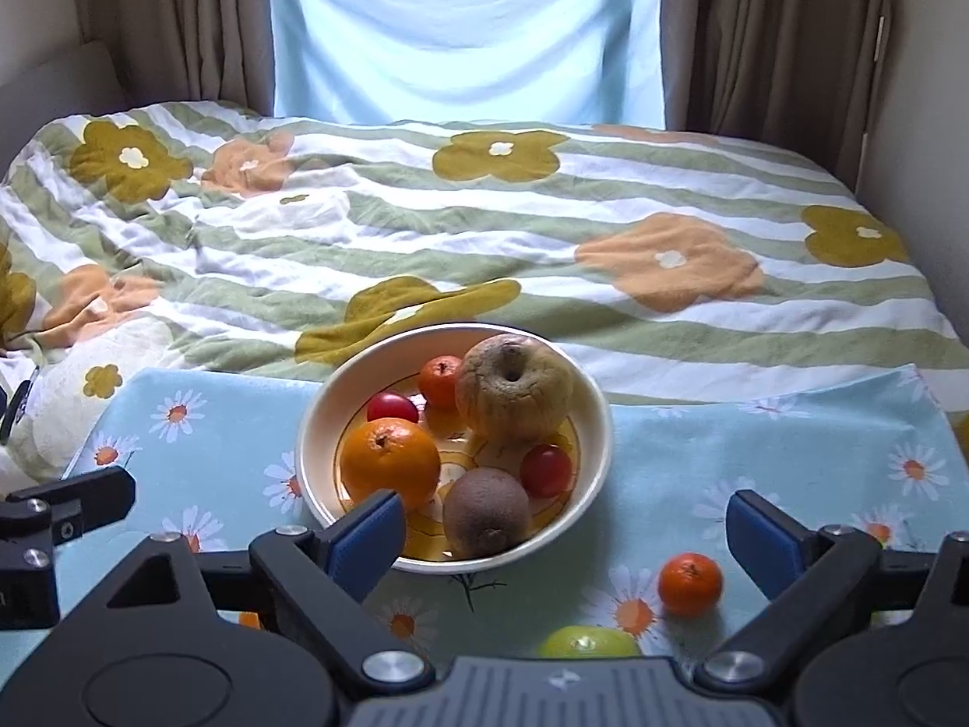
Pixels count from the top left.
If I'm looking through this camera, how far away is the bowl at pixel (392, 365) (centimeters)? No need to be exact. 41 centimeters.
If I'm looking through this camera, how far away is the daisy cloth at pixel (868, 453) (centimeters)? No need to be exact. 38 centimeters.
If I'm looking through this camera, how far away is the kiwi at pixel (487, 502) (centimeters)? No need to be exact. 30 centimeters.
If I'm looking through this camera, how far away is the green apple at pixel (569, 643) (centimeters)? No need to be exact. 24 centimeters.
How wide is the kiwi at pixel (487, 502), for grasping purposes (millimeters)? 47 millimeters.
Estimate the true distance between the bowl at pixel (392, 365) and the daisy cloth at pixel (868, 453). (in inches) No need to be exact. 14 inches.
